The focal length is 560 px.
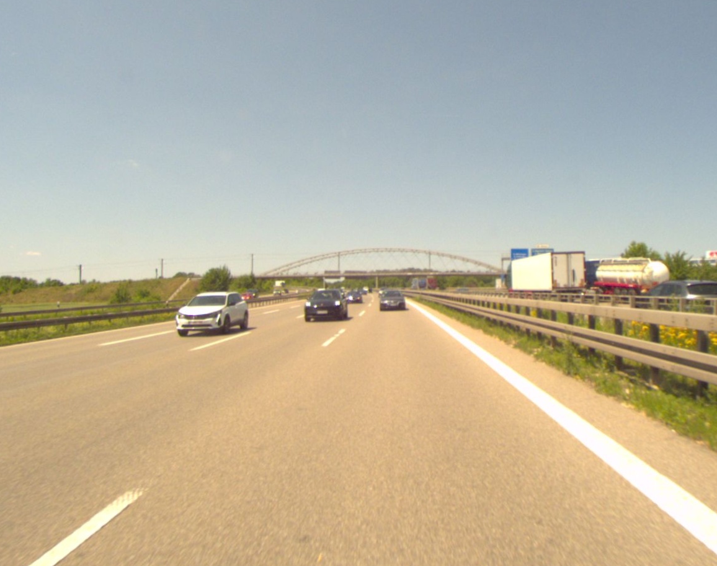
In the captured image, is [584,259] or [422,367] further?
[584,259]

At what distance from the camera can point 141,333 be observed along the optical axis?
25.0 metres

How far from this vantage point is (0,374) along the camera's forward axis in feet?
44.5

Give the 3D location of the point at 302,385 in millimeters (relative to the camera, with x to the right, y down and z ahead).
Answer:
(-953, 1816, 10106)

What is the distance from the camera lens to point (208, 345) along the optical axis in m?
18.4

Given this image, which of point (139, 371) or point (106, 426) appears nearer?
point (106, 426)

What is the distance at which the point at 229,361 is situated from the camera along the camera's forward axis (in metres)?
13.8

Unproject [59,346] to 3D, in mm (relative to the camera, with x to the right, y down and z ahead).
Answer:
(-10302, 2221, 20461)

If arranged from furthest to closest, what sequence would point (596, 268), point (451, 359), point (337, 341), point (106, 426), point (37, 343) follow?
point (596, 268), point (37, 343), point (337, 341), point (451, 359), point (106, 426)

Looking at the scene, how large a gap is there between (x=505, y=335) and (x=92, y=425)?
36.2ft

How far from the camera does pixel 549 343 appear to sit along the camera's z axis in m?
13.2

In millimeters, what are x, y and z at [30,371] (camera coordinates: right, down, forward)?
(-7595, 2079, 13745)

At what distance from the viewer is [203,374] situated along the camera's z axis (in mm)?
12023

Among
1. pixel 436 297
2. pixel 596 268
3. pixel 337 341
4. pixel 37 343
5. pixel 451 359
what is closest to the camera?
pixel 451 359

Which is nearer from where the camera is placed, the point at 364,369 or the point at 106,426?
the point at 106,426

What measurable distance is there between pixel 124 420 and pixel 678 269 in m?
35.3

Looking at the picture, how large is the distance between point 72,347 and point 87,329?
7.45 m

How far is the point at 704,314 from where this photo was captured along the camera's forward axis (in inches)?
409

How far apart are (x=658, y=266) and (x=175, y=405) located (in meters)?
33.9

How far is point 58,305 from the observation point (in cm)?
5037

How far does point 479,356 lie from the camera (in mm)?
12711

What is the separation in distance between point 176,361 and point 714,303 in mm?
12330

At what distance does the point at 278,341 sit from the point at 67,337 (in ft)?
35.6
